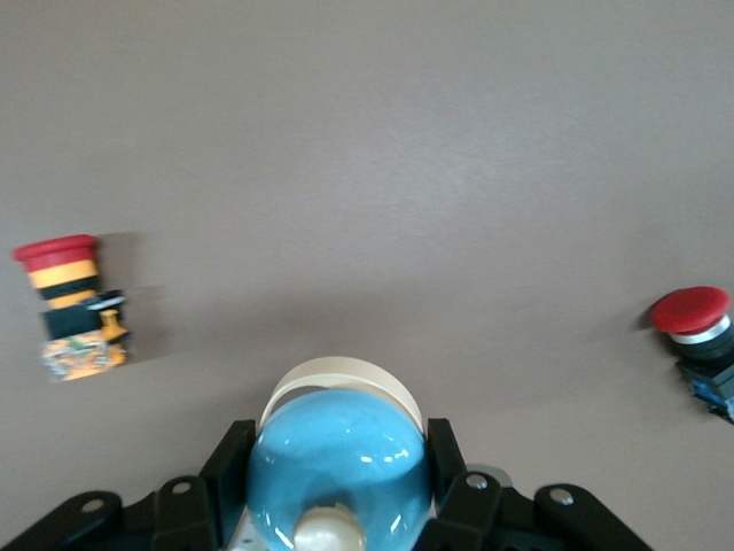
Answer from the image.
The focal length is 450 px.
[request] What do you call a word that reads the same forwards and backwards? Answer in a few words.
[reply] A palindrome
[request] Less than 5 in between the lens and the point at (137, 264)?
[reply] nope
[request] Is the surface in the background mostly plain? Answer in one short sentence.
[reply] Yes, the background surface is mostly plain.
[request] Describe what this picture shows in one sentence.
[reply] A black gripper is around a shiny light blue dome with a white rim and a white knob, above a plain grey surface with a red-topped object on each side.
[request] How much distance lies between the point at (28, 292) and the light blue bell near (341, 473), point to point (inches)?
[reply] 9.8 in
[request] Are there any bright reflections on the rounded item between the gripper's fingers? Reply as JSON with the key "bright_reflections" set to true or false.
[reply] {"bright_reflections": true}
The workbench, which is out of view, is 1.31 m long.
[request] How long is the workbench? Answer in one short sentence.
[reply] The workbench is 1.31 m long.
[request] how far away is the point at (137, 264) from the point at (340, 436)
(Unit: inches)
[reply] 7.8 in
